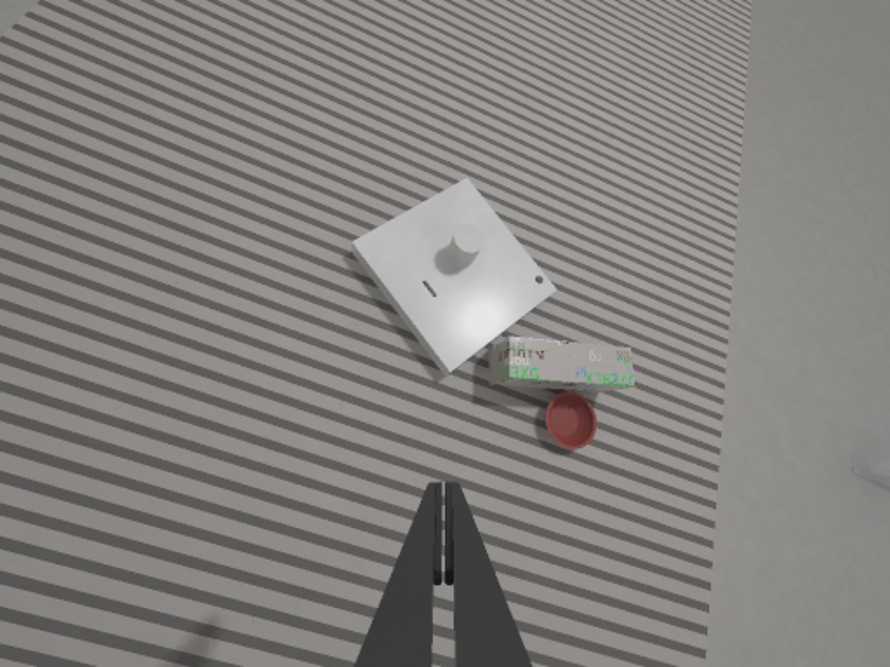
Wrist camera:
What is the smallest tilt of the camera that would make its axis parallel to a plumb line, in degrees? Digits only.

19

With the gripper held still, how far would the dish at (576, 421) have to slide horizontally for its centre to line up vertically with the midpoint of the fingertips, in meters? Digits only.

0.216

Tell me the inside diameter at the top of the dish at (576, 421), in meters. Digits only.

0.060

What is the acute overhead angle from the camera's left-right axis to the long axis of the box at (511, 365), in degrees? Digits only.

2

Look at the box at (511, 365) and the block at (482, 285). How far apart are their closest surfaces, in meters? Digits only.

0.007

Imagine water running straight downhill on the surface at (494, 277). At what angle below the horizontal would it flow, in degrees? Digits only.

0

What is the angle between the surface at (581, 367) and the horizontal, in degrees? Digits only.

0

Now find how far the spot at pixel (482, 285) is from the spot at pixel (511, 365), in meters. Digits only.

0.112

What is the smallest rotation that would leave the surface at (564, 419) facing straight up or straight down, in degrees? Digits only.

0

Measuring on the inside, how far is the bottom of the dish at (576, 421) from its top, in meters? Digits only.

0.018

